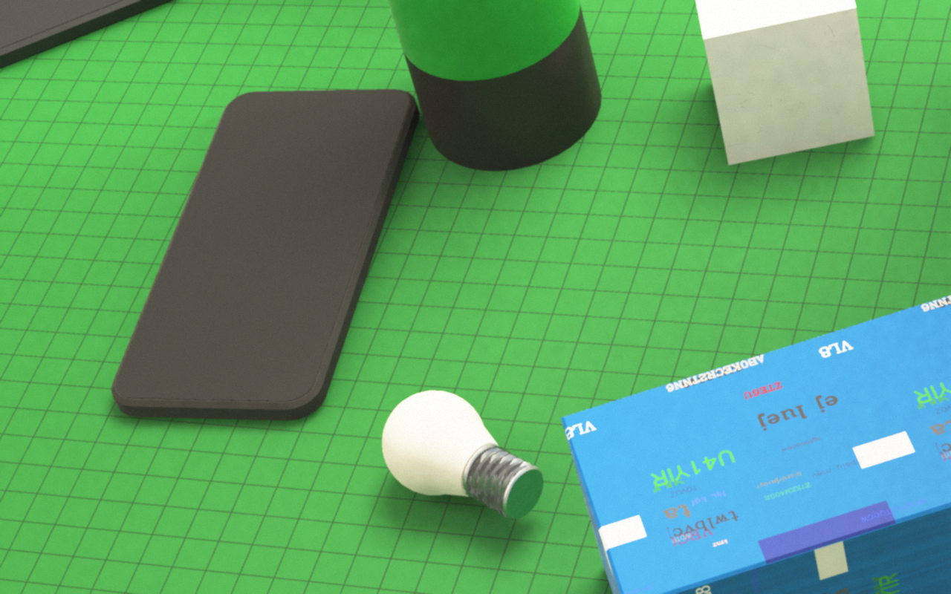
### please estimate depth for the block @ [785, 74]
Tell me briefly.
Looks like 80.5 cm.

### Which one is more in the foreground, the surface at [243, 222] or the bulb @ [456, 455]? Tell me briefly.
It looks like the bulb @ [456, 455] is nearer.

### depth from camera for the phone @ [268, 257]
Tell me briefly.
Its depth is about 83.4 cm.

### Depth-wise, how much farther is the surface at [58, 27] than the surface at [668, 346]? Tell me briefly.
16.7 cm farther.

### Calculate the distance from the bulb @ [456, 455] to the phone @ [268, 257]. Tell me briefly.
About 13.0 cm, straight-line.

